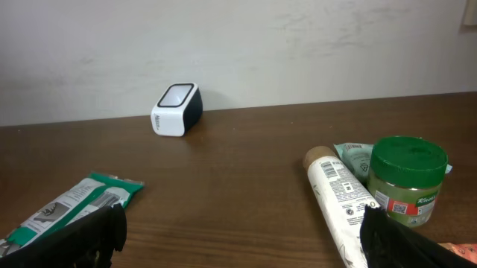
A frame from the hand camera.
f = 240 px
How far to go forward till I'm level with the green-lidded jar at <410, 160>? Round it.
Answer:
Around 14 cm to go.
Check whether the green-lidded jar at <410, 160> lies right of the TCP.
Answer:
yes
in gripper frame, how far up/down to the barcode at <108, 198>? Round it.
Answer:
The gripper's vertical error to the barcode at <108, 198>, expressed in its own frame, is 18 cm down.
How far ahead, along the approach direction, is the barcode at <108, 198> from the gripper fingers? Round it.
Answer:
23 cm ahead.
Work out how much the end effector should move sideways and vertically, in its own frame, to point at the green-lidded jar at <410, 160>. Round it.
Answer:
It's 17 cm right and 5 cm down in the gripper's frame.
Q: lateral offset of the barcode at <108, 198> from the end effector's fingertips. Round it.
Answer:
About 20 cm left, I think.
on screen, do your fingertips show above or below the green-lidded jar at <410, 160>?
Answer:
The fingertips appear below the green-lidded jar at <410, 160> in the photo.
